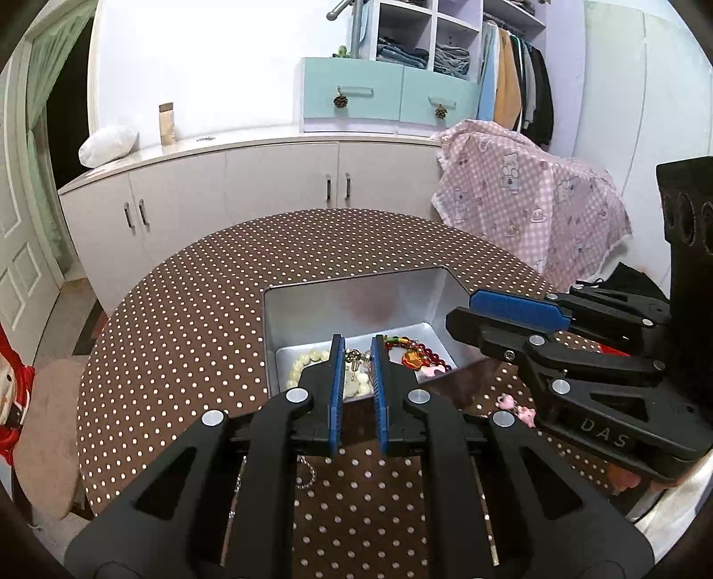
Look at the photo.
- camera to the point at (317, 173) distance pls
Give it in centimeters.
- 88.0 cm
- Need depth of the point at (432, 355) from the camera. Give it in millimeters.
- 215 mm
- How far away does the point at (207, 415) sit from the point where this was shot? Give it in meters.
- 0.064 m
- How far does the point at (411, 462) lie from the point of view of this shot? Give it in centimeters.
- 14.6 cm
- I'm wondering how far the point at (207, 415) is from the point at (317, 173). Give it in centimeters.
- 90.6 cm
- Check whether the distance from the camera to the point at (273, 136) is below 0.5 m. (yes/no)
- no
